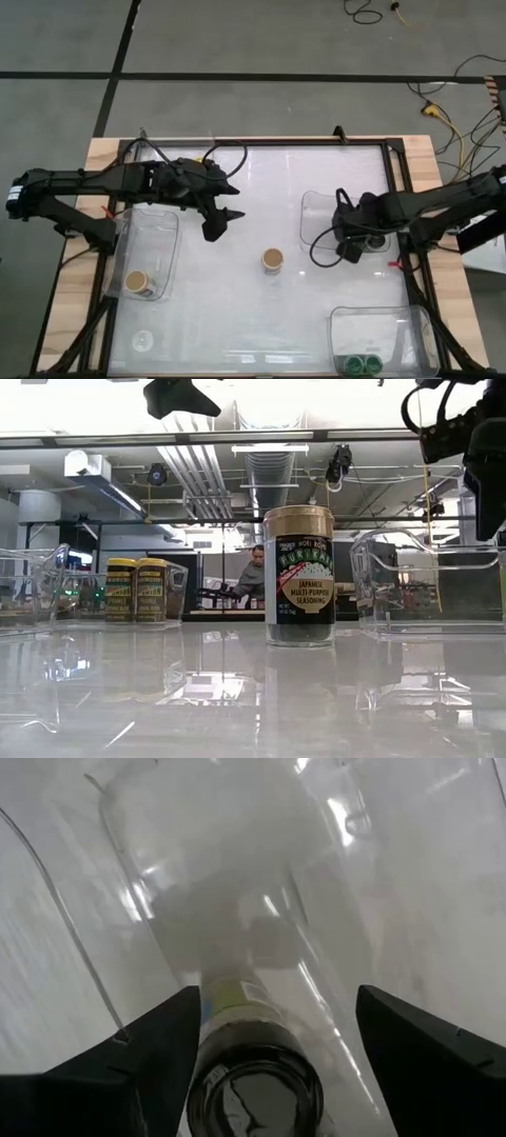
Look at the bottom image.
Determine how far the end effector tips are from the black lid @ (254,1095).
1.1 in.
